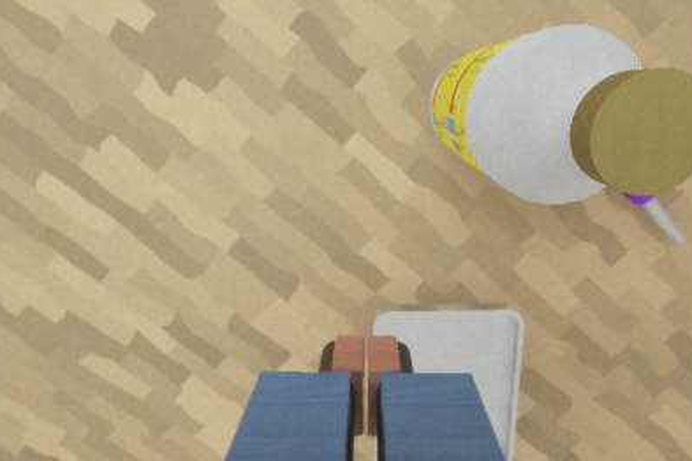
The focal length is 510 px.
Q: Relative to the gripper's current aim, how far over and up or down is the bottle?
A: Right 5 centimetres, up 7 centimetres.
Q: Calculate the tool-frame translation, excluding approach, that aligns the gripper with the point at (162,446).
A: Left 15 centimetres, down 17 centimetres.
Q: Robot, how far are your fingertips from the tray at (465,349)?
A: 22 centimetres.
Q: For alignment with the point at (458,310), is a left correction of the hand required? (yes/no)
A: No.
